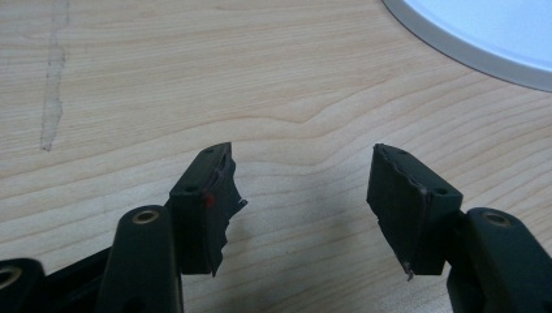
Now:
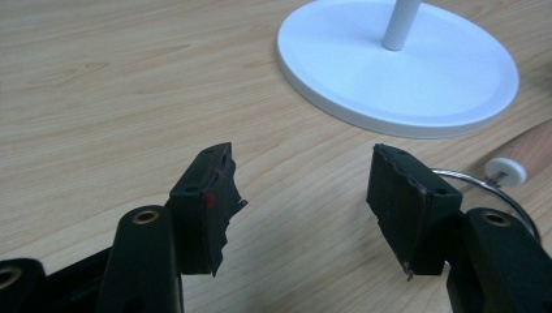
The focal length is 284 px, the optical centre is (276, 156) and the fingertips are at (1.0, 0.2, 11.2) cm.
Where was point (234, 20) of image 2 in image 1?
out of view
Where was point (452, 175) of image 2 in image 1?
out of view
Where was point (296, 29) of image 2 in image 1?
out of view
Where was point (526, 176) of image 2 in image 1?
out of view
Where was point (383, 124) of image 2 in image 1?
[519, 70]
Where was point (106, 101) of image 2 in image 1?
[182, 13]
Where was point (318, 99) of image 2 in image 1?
[436, 36]
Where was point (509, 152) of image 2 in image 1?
out of view
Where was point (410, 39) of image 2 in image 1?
out of view
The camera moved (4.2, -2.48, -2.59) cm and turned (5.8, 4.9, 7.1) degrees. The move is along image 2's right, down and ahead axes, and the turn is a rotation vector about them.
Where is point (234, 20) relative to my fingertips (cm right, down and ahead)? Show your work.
Match in image 1: out of view, so can't triangulate
Depth ≈ 29.9 cm
Right of the camera ≈ -4.4 cm
Down from the camera ≈ -14.5 cm
Offset = (right, down, depth) - fingertips = (-4.4, -14.5, 29.9) - (1.0, 0.2, 11.2) = (-5.4, -14.7, 18.7) cm
Would the fingertips close on that exact spot? no
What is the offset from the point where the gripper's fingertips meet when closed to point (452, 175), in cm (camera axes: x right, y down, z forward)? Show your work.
Match in image 1: out of view, so can't triangulate
Depth ≈ 16.4 cm
Right of the camera = (x - centre x) × depth / focal length = (452 - 276) × 16.4 / 284 = 10.2 cm
Down from the camera = (y - centre y) × depth / focal length = (175 - 156) × 16.4 / 284 = 1.1 cm
Offset = (right, down, depth) - fingertips = (10.2, 1.1, 16.4) - (1.0, 0.2, 11.2) = (9.2, 0.9, 5.2) cm
Would the fingertips close on that exact spot? no
